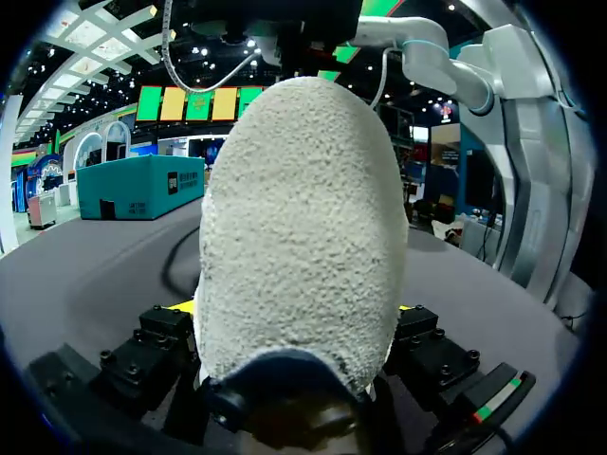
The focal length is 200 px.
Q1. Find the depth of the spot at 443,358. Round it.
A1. I'd estimate 4 centimeters.

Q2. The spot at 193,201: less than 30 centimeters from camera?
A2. no

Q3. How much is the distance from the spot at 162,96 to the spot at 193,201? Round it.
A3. It's about 554 centimeters.

